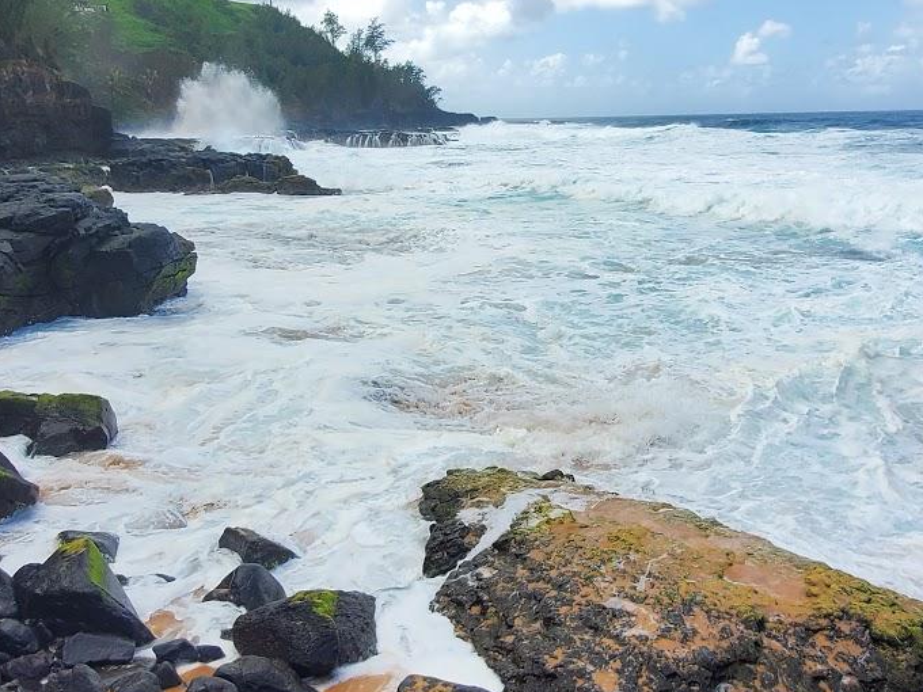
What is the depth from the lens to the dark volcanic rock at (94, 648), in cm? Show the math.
Edge pixels: (60, 648), (137, 652)
True span parallel to the image plane ≈ 33.0 cm
Span in the image = √((137 − 60)² + (652 − 648)²) = 77 px
Focal length ≈ 910 px
Distance = focal length × true span ÷ span in the image = 910 × 33.0 ÷ 77 = 390.0 cm
